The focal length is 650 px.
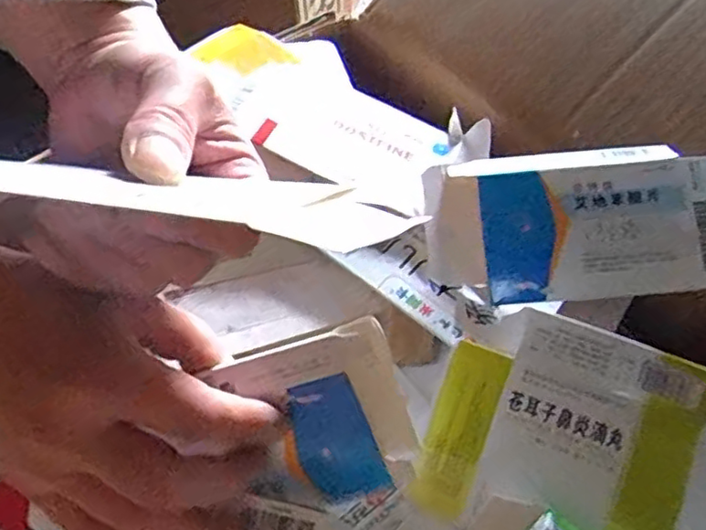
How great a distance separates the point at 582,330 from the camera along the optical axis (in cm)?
30.1

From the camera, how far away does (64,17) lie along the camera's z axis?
10.87 inches

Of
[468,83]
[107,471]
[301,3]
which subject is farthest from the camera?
[301,3]

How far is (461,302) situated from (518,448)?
0.252 ft

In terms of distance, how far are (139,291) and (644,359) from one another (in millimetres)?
224

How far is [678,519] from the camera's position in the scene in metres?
0.287

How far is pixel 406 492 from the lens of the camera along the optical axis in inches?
12.62

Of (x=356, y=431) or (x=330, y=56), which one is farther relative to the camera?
(x=330, y=56)

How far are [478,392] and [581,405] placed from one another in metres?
0.048

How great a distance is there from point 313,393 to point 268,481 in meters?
0.047

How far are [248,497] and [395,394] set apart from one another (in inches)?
3.12

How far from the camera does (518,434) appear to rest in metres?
0.302

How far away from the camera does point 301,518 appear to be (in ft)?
0.960

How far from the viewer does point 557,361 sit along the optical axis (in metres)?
0.300

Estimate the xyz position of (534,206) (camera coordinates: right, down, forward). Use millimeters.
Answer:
(94, -30, 332)

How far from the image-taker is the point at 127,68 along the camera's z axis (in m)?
0.250

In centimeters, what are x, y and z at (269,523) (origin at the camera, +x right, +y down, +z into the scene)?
(-3.7, 11.4, 29.3)

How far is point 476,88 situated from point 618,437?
0.227 meters

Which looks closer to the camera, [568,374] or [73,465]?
[73,465]

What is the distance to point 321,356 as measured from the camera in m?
0.286

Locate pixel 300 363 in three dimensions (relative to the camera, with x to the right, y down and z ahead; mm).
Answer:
(-23, 43, 287)

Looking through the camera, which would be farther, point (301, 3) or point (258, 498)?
point (301, 3)

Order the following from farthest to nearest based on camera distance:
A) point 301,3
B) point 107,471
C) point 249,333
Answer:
point 301,3 → point 249,333 → point 107,471
